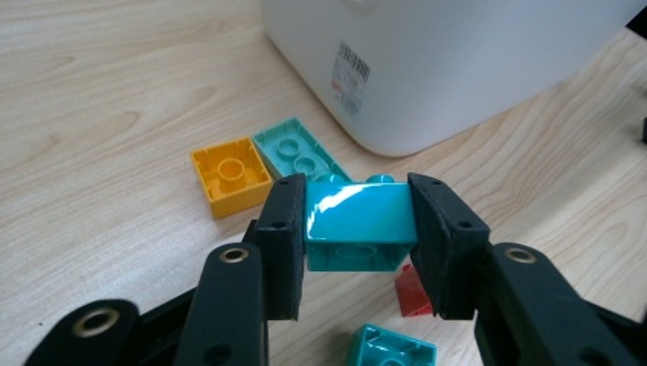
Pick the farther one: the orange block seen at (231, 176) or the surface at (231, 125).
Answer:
Looks like the surface at (231, 125).
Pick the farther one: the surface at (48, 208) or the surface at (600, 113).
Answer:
Looks like the surface at (600, 113).
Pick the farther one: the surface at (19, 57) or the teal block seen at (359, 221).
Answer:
Looks like the surface at (19, 57).
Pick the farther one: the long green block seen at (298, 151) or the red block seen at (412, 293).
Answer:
Looks like the long green block.
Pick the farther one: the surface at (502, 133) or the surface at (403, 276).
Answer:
Looks like the surface at (502, 133).
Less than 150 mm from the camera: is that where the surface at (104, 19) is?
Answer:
No
